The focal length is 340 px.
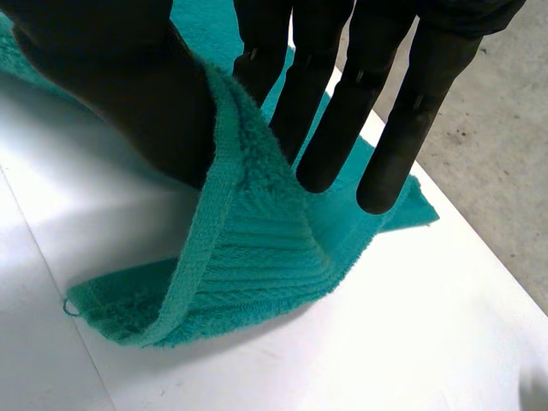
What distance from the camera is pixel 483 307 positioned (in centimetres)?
35.1

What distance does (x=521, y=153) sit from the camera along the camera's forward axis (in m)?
0.470

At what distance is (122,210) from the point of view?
16.5 centimetres

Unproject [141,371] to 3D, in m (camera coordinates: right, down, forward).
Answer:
(-0.049, 0.064, 0.127)

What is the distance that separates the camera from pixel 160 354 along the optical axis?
134 mm

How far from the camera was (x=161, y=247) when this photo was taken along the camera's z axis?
0.541 ft

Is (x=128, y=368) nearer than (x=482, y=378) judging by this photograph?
Yes

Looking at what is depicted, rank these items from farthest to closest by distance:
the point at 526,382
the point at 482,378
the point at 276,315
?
the point at 526,382 → the point at 482,378 → the point at 276,315

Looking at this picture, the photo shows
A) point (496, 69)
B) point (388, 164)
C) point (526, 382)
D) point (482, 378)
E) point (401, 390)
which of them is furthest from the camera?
point (496, 69)

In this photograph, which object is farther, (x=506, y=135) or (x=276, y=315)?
(x=506, y=135)

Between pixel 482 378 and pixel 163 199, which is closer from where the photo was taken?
pixel 163 199

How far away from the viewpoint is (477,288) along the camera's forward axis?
1.231 ft

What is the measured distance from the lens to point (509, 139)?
0.475m

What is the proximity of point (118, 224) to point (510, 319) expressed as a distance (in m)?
0.427

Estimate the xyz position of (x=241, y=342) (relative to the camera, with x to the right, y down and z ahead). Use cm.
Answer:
(-1.4, 6.6, 15.9)

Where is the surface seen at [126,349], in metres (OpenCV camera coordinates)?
(-0.055, 0.056, 0.128)

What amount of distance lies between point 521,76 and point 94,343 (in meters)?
0.569

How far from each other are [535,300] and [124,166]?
0.584m

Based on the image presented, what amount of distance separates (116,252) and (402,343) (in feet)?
0.636

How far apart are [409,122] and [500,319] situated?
35.1 cm

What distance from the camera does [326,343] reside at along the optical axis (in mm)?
190

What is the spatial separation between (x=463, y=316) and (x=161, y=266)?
287 millimetres

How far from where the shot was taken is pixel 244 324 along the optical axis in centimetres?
15.7
